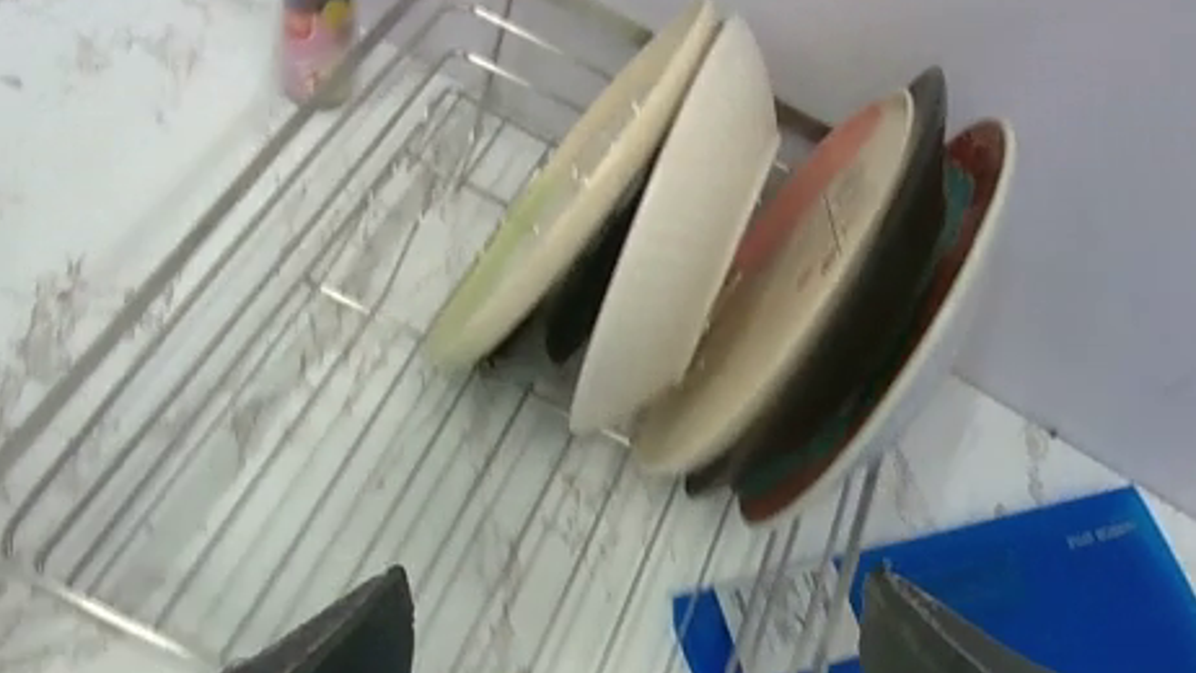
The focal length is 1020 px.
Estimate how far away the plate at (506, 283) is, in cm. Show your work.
Actual size ≈ 18.4 cm
Edge pixels: (437, 364), (715, 17)
Size in pixels = √((715 − 437)² + (364 − 17)²) = 445 px
Depth = focal length × actual size ÷ size in pixels = 1020 × 18.4 ÷ 445 = 42.2 cm
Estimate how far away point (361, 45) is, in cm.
52.8
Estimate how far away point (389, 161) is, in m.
0.59
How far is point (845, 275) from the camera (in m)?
0.39
